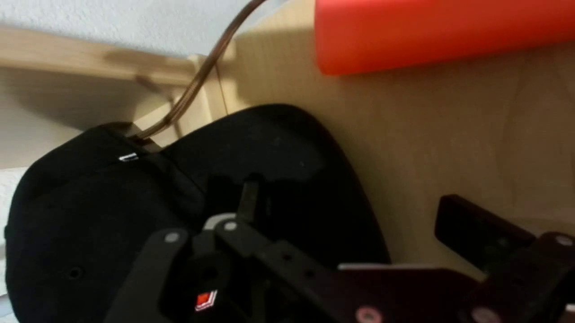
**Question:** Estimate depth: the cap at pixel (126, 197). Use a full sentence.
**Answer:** The z-distance from the camera to the cap at pixel (126, 197) is 172 mm.

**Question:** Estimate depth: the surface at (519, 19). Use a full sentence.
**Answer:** The z-distance from the camera to the surface at (519, 19) is 102 mm.

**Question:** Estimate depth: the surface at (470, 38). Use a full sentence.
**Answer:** The z-distance from the camera to the surface at (470, 38) is 110 mm.

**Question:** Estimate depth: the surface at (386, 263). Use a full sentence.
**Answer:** The z-distance from the camera to the surface at (386, 263) is 160 mm.

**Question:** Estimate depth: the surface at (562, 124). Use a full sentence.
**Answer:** The z-distance from the camera to the surface at (562, 124) is 124 mm.

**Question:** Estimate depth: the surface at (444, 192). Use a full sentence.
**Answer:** The z-distance from the camera to the surface at (444, 192) is 152 mm.

